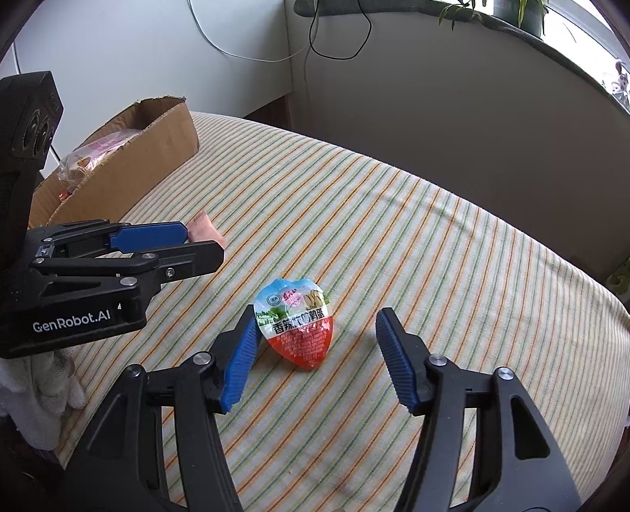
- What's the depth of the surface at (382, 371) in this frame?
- Estimated at 11.5 cm.
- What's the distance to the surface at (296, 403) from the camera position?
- 10.9 cm or so.
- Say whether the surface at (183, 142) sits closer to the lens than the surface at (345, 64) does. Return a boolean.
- True
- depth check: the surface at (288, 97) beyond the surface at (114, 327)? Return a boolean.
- True
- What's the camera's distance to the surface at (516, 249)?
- 14.6 cm or so.
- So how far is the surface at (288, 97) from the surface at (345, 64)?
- Approximately 23.7 cm.
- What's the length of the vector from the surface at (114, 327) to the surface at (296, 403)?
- Around 9.1 cm.
